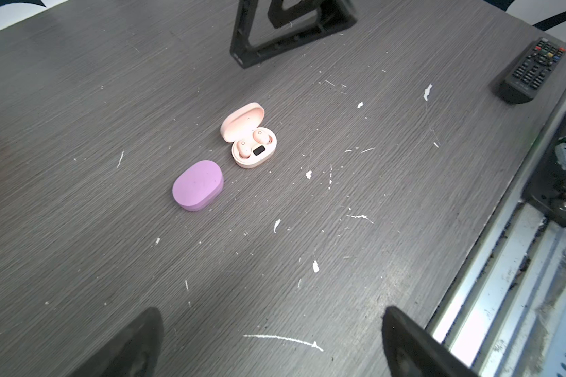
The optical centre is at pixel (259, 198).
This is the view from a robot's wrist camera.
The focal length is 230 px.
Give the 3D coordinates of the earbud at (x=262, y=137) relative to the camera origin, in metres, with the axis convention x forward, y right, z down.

(0.285, -0.009, -0.063)

